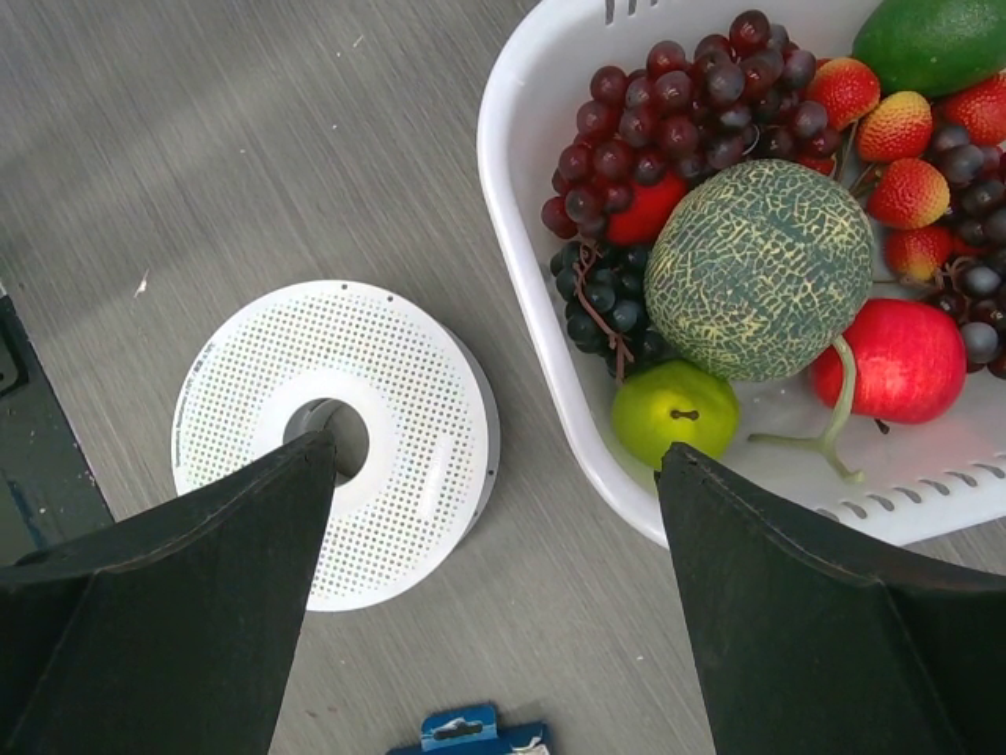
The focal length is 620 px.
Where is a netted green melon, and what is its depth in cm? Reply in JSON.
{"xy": [760, 268], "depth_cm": 29.4}
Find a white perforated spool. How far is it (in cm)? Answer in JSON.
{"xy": [236, 394], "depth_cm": 37.8}
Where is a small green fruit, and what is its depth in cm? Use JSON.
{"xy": [673, 412], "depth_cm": 31.8}
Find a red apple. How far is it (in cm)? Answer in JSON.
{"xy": [888, 359], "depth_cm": 33.0}
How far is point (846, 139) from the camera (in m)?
0.366
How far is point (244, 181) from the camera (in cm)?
45.8
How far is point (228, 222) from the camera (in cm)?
45.7
